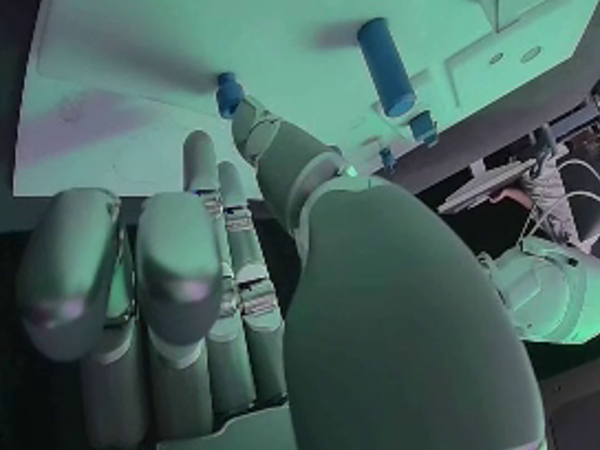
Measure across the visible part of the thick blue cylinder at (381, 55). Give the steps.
Physical size ≈ 4.0 cm
Edge pixels: (370, 23), (402, 112)
Apparent size = √((402 − 370)² + (112 − 23)²) = 95 px
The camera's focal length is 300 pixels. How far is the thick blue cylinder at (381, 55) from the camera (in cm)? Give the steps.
Distance from the camera = focal length × physical size / apparent size = 300 × 4.0 / 95 = 12.6 cm
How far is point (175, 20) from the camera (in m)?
0.10
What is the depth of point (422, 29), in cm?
16.1
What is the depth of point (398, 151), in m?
0.36
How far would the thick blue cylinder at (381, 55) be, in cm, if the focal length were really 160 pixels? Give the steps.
Distance from the camera = focal length × physical size / apparent size = 160 × 4.0 / 95 = 6.7 cm
